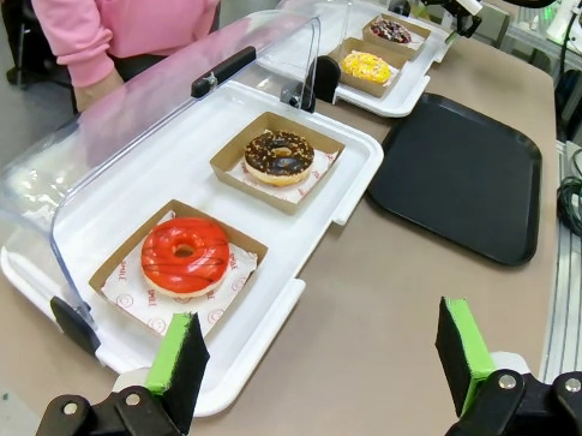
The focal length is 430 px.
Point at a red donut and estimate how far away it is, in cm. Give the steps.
Position in the image: (185, 251)
Opposite edges: (142, 257), (228, 257)
Size in the image = 228 − 142 = 86 px
True size ≈ 8.9 cm
Distance = focal length × true size / size in the image = 430 × 8.9 / 86 = 44.5 cm
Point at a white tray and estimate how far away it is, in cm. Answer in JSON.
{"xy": [178, 154], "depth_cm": 57.6}
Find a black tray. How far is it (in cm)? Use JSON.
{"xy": [460, 173], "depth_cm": 63.4}
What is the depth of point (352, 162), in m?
0.60
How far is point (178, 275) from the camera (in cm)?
40.7
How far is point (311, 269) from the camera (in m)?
0.48
